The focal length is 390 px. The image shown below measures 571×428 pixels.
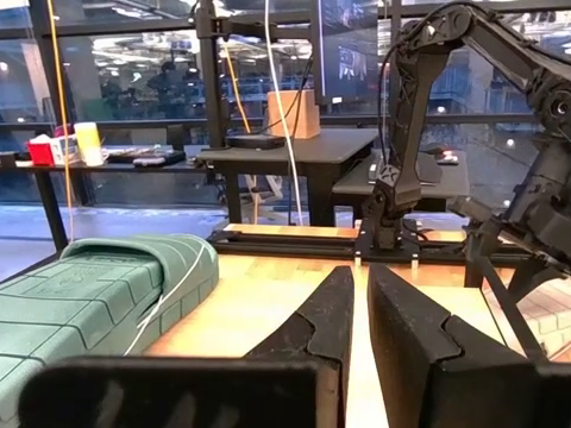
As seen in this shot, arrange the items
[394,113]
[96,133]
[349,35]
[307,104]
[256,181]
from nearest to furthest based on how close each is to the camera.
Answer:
[394,113], [349,35], [307,104], [96,133], [256,181]

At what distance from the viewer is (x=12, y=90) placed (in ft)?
12.367

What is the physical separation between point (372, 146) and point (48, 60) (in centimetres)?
339.2

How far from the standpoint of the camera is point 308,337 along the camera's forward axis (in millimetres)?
65

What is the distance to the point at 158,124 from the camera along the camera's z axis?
361.9 cm

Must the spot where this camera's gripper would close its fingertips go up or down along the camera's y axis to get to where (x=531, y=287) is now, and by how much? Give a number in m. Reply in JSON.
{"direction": "down", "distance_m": 0.072}

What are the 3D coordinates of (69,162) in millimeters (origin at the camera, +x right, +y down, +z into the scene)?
(-1230, -297, 2339)

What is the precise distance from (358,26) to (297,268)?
0.775 m

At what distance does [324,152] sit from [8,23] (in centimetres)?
378.8

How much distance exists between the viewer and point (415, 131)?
0.636 meters

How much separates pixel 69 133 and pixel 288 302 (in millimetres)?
2260

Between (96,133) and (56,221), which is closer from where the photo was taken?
(96,133)

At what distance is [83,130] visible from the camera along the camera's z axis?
2.337 metres

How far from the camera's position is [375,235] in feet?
2.466

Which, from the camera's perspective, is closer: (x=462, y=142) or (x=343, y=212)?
(x=343, y=212)

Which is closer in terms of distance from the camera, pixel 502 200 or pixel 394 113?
pixel 394 113

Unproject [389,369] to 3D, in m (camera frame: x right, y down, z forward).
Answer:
(0.022, 0.033, 0.079)

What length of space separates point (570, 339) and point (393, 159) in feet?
1.253

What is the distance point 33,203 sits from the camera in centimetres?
397.6

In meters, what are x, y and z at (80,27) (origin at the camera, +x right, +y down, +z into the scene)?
(-1.802, -1.649, 3.598)

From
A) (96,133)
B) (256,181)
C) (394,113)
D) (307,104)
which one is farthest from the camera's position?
(256,181)

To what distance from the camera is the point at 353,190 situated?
42.37 inches

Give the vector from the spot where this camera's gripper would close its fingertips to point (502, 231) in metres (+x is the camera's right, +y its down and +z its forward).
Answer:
(0.242, 0.001, 0.335)

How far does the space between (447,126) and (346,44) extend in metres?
2.400

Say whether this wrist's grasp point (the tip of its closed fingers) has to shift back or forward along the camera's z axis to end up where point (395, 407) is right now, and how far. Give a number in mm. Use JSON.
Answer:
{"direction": "back", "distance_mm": 31}

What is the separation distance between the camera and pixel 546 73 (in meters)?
0.422

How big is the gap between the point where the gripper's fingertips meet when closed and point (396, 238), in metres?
0.669
